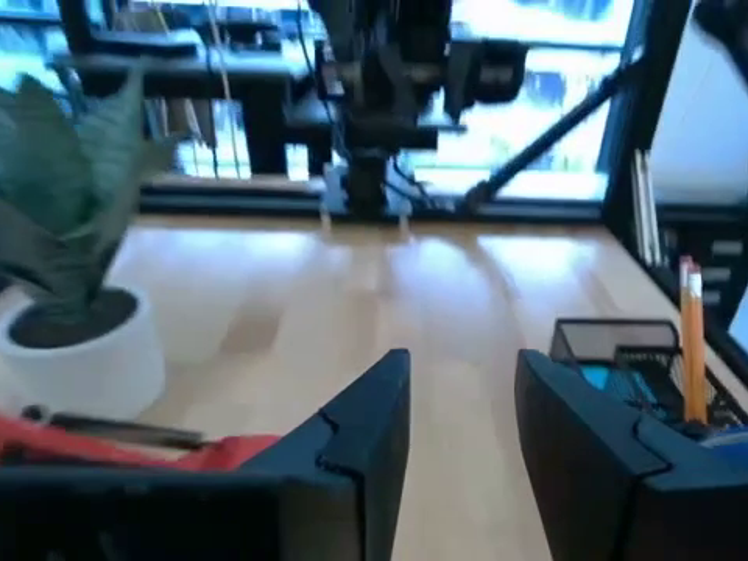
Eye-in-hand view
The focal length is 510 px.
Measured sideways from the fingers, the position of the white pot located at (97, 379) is 234 mm to the left.
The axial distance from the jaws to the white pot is 206 mm.
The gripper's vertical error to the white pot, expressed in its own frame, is 124 mm down.
